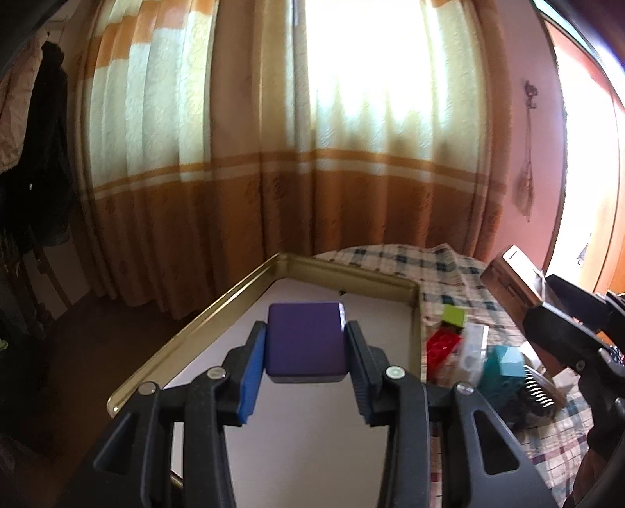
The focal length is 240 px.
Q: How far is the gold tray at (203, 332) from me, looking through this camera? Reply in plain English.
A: In this image, the depth of the gold tray at (203, 332) is roughly 21.0 centimeters.
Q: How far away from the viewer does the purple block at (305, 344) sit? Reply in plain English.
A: The estimated depth of the purple block at (305, 344) from the camera is 10.6 centimeters.
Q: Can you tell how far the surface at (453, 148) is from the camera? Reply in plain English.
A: Along the camera's viewing axis, the surface at (453, 148) is 58.5 centimeters out.
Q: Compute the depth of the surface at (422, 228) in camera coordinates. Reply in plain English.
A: From where the picture was taken, the surface at (422, 228) is about 67.0 centimeters away.
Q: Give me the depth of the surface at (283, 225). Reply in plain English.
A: Seen from the camera, the surface at (283, 225) lies at a depth of 78.7 centimeters.
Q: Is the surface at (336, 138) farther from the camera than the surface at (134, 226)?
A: No
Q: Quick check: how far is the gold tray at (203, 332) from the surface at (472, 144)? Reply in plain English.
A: The straight-line distance between the gold tray at (203, 332) and the surface at (472, 144) is 79.6 centimeters.
